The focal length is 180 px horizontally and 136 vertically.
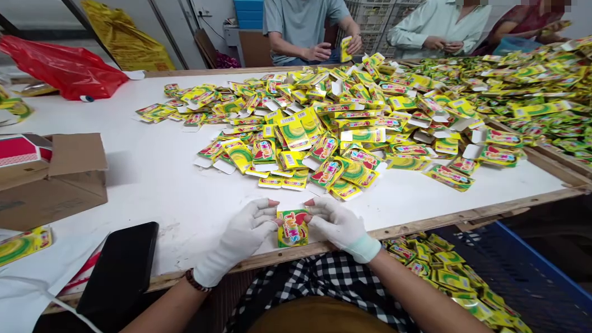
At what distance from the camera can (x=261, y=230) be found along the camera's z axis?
27.7 cm

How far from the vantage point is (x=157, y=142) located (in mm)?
556

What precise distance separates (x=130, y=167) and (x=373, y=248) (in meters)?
0.619

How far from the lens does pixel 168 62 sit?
187.6 centimetres

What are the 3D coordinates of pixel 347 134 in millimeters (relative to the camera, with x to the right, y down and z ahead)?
(134, -110, 469)

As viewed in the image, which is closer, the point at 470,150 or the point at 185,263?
the point at 185,263

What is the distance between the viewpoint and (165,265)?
305 mm

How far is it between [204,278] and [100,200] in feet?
1.164

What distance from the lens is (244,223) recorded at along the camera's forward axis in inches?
10.77

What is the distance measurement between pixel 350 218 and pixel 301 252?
0.116m

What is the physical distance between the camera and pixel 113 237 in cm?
31.7

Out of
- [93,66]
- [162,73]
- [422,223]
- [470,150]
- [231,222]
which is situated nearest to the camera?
[231,222]

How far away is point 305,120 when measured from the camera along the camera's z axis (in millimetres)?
468

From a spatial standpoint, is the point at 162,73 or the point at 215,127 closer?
the point at 215,127

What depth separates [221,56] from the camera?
2.057 m

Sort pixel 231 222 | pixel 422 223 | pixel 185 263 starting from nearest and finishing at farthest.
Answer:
pixel 231 222 → pixel 185 263 → pixel 422 223

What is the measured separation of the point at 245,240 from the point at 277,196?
0.581 feet

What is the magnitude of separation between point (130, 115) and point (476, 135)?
1.150 metres

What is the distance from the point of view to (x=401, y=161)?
1.523ft

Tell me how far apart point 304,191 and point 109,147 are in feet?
2.013

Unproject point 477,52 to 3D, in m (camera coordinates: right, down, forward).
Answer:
(1.491, -1.235, 1.514)

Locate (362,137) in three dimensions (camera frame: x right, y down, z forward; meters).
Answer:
(0.174, -0.099, 0.475)

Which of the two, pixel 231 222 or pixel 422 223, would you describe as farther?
pixel 422 223
